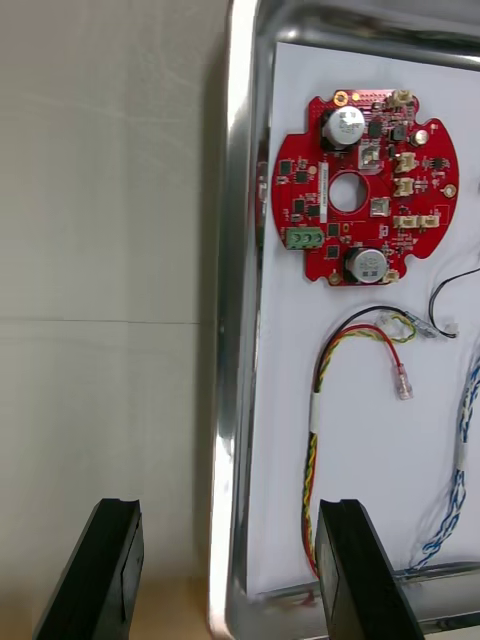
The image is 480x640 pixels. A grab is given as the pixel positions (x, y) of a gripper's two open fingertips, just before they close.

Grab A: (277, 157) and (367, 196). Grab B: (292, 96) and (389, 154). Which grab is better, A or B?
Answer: B

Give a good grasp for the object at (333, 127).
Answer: [[317, 185], [367, 72]]

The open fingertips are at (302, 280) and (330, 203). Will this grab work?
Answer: No

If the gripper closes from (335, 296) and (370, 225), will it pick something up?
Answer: Yes

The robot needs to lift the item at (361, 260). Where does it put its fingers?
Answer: [[352, 302], [367, 226]]

